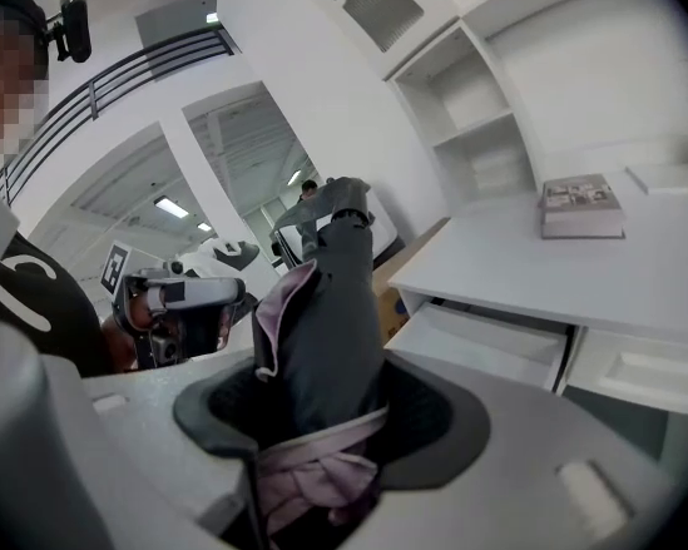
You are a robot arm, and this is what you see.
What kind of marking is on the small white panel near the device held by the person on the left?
It has a black and white square marker pattern, like a printed tag.
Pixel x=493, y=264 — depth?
Roughly 0.334 metres.
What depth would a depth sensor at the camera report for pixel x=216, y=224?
Roughly 1.195 metres.
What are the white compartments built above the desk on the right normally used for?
Storing or displaying things
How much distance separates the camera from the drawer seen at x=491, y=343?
Roughly 0.383 metres.
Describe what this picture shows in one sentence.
A wide-angle view shows a dark robotic arm or gripper part in the foreground, a white desk with shelves on the right, and a person holding a device on the left.
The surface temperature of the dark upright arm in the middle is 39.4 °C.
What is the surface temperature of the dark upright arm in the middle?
The surface temperature of the dark upright arm is 39.4 °C.
